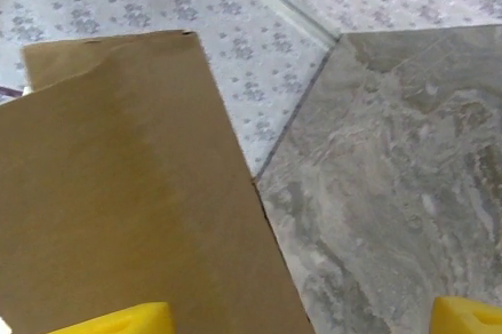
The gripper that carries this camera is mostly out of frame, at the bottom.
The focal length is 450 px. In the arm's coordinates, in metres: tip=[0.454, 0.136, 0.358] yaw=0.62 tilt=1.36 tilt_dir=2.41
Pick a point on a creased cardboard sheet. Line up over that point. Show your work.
Creased cardboard sheet: at (126, 208)
Where the gripper would land: below the picture
Gap right in the picture ~ -0.011 m
Gap up in the picture ~ 0.015 m
Picture right, in the arm's axes = (cos(yaw), sin(yaw)) = (cos(0.62), sin(0.62)) = (0.814, 0.581)
Picture up, in the arm's axes = (-sin(yaw), cos(yaw)) = (-0.581, 0.814)
Move = gap right * picture right + gap up * picture up = -0.011 * (0.814, 0.581) + 0.015 * (-0.581, 0.814) = (-0.018, 0.006) m
New position = tip + move = (0.454, 0.136) + (-0.018, 0.006) = (0.436, 0.142) m
Length of the move = sqrt((-0.018)**2 + 0.006**2) = 0.019 m
Lined up before moving (within 0.02 m)? 0.019 < 0.02, so yes
